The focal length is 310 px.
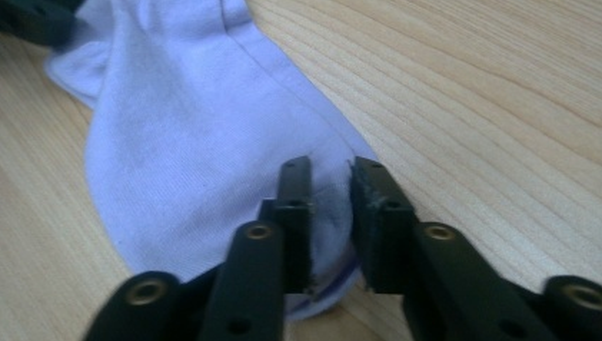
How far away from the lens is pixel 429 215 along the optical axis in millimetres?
115

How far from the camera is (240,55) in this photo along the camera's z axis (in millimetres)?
131

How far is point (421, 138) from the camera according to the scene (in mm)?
125

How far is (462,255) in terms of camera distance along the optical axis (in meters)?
0.062

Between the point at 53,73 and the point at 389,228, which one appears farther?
the point at 53,73

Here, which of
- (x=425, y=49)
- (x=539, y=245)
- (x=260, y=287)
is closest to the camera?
(x=260, y=287)

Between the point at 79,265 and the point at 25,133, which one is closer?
the point at 79,265

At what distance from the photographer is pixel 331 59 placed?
14.2 centimetres

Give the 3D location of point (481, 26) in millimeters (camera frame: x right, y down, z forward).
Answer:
(83, -66, 141)

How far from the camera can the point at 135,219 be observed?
8.9 centimetres

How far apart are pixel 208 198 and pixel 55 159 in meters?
0.094

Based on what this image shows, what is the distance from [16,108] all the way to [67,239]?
76 mm

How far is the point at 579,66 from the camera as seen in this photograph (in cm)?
13.1

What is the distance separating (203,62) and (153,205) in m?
0.067

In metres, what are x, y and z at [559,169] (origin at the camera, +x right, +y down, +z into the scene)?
(0.097, 0.000, 0.116)

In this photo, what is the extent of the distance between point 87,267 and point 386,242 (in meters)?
0.115

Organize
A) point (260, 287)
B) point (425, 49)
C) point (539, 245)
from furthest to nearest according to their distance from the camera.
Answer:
point (425, 49) > point (539, 245) > point (260, 287)

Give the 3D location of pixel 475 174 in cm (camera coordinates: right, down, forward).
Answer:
(6.7, 0.1, 11.8)

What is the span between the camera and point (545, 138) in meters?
0.121

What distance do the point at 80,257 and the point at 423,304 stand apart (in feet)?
0.413

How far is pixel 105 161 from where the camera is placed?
0.094 meters

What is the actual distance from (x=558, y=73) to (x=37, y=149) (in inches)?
9.05
